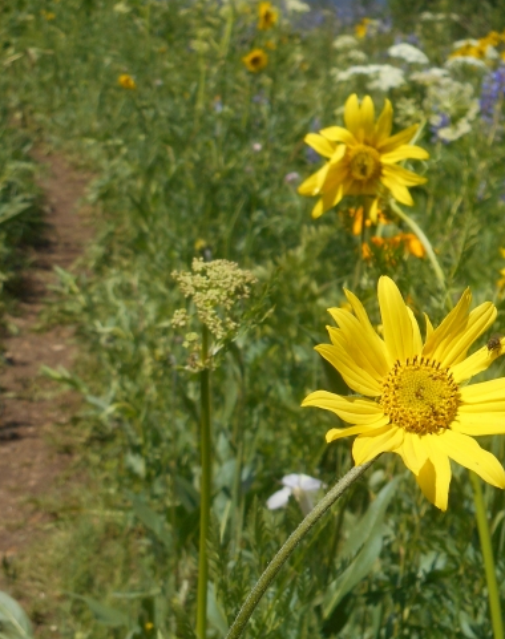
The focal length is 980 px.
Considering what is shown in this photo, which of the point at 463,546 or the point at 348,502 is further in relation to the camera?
the point at 348,502

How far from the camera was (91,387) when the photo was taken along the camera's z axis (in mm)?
3505

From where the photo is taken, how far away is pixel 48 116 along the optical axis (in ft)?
24.2

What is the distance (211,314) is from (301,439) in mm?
1008

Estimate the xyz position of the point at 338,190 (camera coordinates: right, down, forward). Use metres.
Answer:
(0.16, -0.24, 1.83)

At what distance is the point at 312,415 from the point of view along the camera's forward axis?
2.23m

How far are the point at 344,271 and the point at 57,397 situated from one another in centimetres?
115

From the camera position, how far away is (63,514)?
2.87 meters

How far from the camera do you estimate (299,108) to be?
5.09 meters

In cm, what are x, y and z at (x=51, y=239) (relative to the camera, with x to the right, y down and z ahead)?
(-106, -42, 515)

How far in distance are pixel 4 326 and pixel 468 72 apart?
3.38 meters

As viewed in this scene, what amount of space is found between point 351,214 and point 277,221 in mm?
1943

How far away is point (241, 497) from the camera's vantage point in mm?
2039

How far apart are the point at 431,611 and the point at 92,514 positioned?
120cm

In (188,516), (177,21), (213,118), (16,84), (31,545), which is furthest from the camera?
(16,84)

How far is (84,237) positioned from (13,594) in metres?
3.02

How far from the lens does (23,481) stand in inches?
122

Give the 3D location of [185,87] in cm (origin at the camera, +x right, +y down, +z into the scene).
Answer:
(-34, -118, 495)

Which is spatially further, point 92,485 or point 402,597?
point 92,485

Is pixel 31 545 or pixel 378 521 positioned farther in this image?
pixel 31 545

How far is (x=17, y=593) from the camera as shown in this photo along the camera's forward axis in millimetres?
2499

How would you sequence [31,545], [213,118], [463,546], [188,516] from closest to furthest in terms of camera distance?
[463,546], [188,516], [31,545], [213,118]

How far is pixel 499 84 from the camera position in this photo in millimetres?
5043
